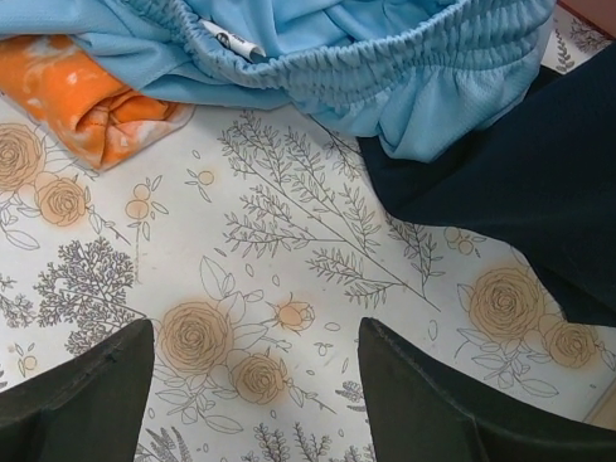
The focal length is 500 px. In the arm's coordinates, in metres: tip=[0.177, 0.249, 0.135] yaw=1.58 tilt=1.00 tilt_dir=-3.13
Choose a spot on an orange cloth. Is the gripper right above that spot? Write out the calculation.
Orange cloth: at (98, 116)
Where the gripper would land: (260, 330)
Gap right in the picture: about -0.081 m
Gap up in the picture: about 0.107 m
Picture right, in the arm's axes = (cos(yaw), sin(yaw)) = (cos(1.58), sin(1.58)) = (-0.009, 1.000)
Picture up, in the arm's axes = (-sin(yaw), cos(yaw)) = (-1.000, -0.009)
Move = gap right * picture right + gap up * picture up = -0.081 * (-0.009, 1.000) + 0.107 * (-1.000, -0.009) = (-0.106, -0.082) m
Goal = tip + move = (0.177, 0.249) + (-0.106, -0.082) = (0.071, 0.167) m
Length of the move = sqrt((-0.106)^2 + (-0.082)^2) = 0.134 m
Lined up (within 0.02 m)? 0.134 >= 0.02, so no
